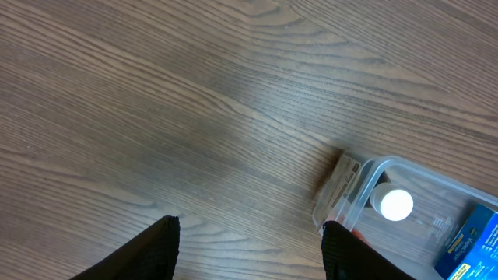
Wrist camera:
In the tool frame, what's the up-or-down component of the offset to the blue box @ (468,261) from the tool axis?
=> 8.3 in down
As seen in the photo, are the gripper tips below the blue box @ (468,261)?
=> no
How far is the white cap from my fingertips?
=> about 6.9 in
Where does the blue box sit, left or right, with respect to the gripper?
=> right
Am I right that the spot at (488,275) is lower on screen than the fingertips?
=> yes
